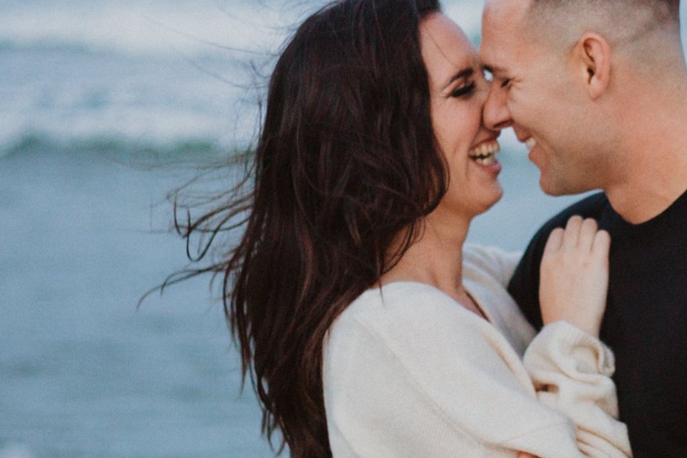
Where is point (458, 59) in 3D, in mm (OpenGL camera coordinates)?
(223, 330, -2493)

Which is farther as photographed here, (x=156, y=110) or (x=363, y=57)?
(x=156, y=110)

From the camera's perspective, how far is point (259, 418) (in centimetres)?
656

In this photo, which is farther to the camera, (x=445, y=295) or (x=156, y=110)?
(x=156, y=110)

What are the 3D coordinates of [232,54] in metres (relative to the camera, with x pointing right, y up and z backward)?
(-0.93, 1.50, -11.23)

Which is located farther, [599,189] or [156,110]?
[156,110]

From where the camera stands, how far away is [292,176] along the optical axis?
8.02 ft

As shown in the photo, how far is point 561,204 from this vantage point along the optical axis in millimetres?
8835

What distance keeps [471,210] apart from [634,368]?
1.51 feet

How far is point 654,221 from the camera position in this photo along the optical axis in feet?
7.93

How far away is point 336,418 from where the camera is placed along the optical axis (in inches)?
88.9

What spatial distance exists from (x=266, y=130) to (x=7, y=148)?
29.4 ft

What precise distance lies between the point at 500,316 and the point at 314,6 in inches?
31.1

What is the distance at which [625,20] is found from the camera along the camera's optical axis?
2433 millimetres

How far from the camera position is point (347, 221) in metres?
2.38

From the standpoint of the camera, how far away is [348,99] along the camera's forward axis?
241cm

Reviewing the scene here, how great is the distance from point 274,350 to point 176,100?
32.0ft

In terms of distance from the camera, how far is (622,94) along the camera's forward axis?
244 centimetres

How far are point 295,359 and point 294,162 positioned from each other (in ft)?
1.20

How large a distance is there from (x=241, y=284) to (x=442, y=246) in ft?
1.30

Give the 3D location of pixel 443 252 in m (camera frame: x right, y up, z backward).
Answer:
(0.20, -0.05, -2.54)
